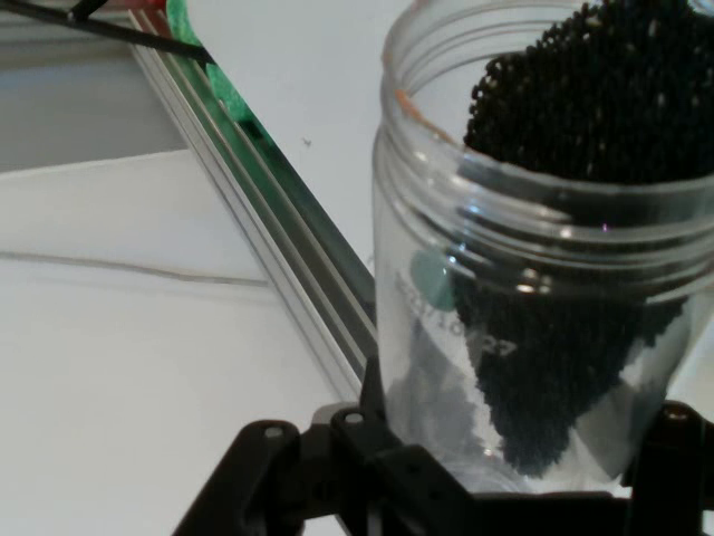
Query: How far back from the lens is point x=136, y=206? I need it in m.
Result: Approx. 0.823 metres.
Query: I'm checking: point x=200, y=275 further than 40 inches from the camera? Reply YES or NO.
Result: NO.
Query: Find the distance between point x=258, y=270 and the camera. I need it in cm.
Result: Approx. 78.4 centimetres.
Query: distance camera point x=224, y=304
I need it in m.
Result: Approx. 0.743 metres.
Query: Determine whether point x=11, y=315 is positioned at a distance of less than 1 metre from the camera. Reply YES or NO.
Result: YES.
